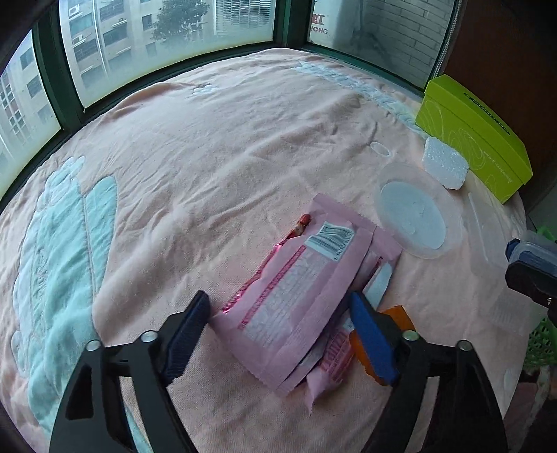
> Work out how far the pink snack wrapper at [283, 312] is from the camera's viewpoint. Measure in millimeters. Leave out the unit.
97
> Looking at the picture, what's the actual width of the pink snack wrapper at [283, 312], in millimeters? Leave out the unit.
44
